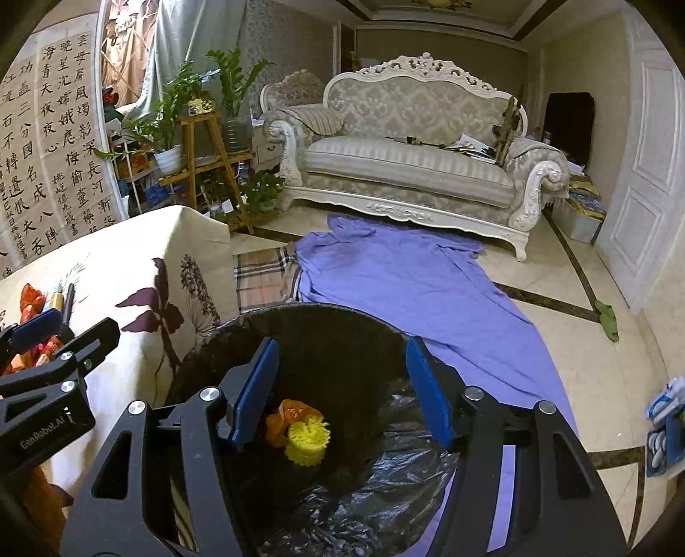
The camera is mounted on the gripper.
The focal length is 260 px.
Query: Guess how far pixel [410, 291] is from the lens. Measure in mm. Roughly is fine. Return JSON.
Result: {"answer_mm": 1127}
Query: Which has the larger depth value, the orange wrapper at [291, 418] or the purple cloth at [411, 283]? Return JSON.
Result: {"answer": "purple cloth"}
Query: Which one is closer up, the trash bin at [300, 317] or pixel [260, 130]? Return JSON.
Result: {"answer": "trash bin at [300, 317]"}
